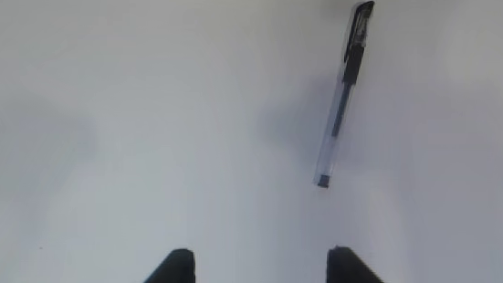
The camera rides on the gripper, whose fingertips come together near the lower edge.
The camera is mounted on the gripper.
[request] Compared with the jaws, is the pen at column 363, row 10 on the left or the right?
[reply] right
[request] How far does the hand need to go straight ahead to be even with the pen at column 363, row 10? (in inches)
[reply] 10.6
